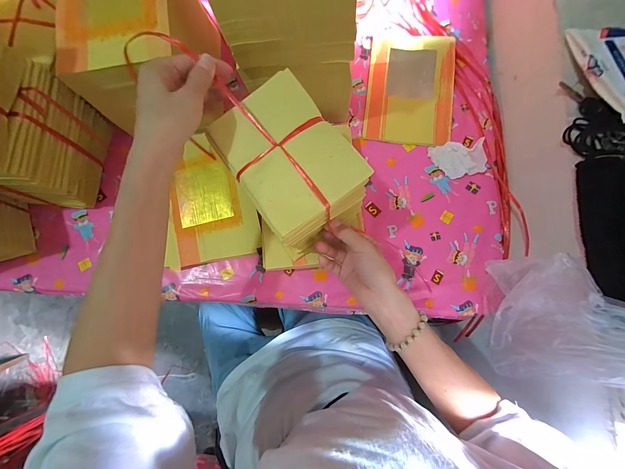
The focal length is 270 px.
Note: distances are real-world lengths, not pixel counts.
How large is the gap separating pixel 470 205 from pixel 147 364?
20.45 inches

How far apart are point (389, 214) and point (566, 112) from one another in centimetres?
27.4

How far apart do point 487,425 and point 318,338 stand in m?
0.314

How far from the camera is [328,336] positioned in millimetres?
557

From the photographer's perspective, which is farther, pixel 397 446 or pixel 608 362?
pixel 608 362

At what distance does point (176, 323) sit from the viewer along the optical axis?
1.173 m

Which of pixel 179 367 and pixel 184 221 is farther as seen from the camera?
pixel 179 367

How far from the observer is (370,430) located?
250 mm

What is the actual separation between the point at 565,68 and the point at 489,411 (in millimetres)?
470

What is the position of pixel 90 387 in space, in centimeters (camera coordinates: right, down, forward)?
(-18.0, 12.4, 21.7)

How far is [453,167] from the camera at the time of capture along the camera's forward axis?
0.469 m

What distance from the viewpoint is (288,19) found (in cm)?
30.6

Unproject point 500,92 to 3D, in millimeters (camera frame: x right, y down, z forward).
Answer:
(357, -271, 509)

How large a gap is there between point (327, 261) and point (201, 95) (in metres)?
0.241

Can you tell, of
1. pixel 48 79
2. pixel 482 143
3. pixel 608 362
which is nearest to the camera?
pixel 608 362

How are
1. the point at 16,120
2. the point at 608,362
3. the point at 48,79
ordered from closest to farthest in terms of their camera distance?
the point at 608,362 → the point at 16,120 → the point at 48,79

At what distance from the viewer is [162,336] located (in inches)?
44.93

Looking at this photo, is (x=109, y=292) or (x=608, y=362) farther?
(x=608, y=362)

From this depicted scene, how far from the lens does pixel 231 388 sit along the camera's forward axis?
560 millimetres

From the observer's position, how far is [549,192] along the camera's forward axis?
0.387 m

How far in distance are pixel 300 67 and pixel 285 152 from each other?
0.532 feet

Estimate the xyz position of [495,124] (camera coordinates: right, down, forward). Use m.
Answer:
(0.342, -0.204, 0.500)

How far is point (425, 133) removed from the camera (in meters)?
0.501
